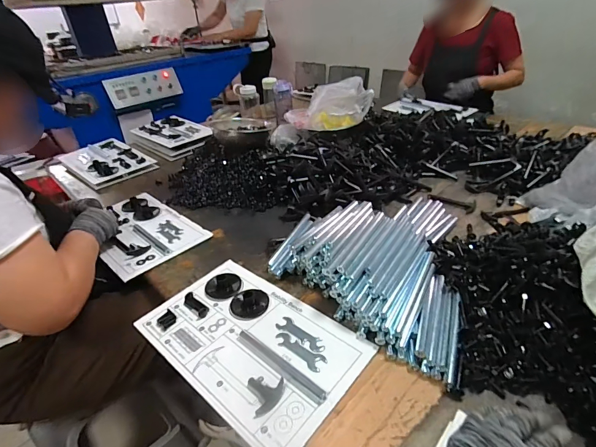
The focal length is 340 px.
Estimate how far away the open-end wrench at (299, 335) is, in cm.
56.3
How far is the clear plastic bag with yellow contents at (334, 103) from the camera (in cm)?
118.9
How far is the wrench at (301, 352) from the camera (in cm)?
54.1
